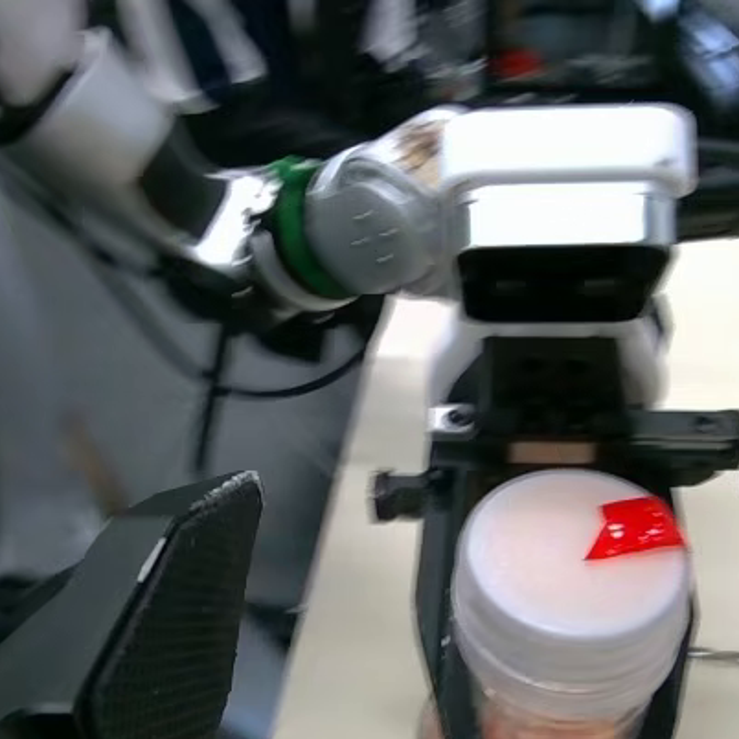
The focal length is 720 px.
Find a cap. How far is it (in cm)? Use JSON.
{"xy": [570, 633], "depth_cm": 10.9}
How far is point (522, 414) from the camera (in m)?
0.164
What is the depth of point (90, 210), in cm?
31.3
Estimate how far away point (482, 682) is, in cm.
12.6
